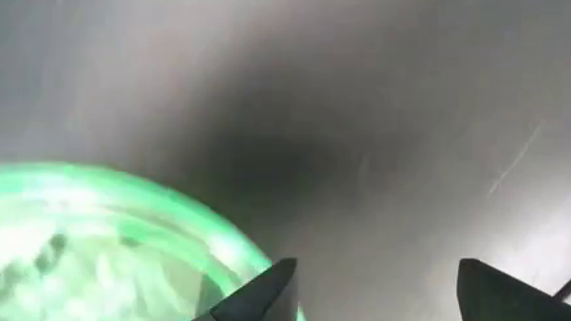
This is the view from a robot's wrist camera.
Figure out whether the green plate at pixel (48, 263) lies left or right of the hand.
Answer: left
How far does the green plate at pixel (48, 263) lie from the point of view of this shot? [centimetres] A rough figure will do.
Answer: around 14 centimetres
